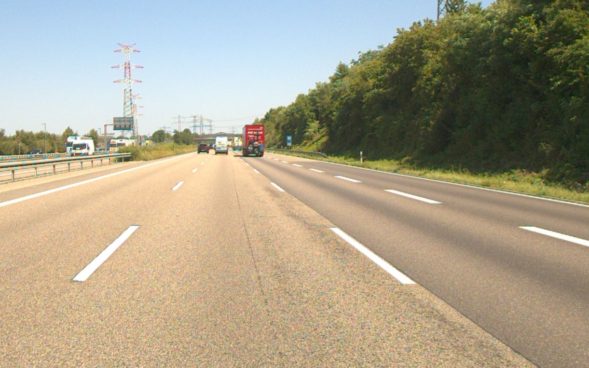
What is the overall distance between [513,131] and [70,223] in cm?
2896

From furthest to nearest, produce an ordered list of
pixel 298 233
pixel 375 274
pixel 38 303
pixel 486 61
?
pixel 486 61
pixel 298 233
pixel 375 274
pixel 38 303

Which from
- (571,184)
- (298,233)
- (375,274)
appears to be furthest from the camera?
(571,184)

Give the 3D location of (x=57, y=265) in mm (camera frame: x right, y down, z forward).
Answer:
(-3047, 1011, 9909)

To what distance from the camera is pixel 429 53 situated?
60.3 metres

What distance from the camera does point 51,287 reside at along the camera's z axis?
8.42m

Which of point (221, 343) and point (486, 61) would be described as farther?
point (486, 61)

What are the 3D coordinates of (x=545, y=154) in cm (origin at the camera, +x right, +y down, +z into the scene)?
(1122, -130, 3580)

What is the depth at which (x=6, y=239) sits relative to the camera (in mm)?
12418

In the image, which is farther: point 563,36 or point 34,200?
point 563,36

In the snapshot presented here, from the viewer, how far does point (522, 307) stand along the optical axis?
7.87 m

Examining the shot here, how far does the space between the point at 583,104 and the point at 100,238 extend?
2521 cm

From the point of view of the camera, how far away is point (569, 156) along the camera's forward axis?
99.4 feet

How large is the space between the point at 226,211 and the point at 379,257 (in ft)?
26.4

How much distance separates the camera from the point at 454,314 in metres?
7.50

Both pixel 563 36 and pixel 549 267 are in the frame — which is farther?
pixel 563 36

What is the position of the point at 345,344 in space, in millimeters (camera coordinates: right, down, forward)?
(400, 1204, 6268)

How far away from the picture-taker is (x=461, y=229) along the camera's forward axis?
15.1 m

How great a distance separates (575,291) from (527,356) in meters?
2.98

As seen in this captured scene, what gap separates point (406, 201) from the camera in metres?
22.1

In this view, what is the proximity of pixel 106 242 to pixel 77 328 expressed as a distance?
5.79 meters

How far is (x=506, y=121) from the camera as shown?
136 feet

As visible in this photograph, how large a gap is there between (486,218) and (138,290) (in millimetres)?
10605
